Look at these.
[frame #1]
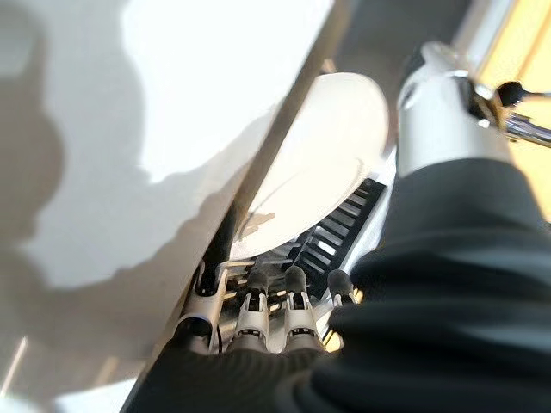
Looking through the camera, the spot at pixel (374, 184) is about 38.6 centimetres away.
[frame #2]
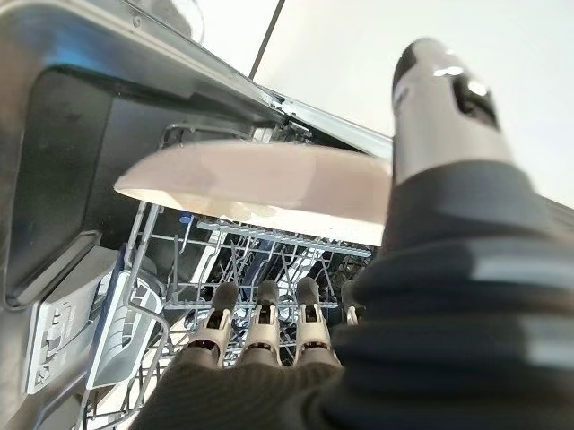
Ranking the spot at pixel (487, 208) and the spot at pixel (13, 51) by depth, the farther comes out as the spot at pixel (13, 51).
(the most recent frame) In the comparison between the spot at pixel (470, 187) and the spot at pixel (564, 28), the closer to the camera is the spot at pixel (470, 187).
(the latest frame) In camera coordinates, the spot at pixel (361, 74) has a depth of 33.8 centimetres.
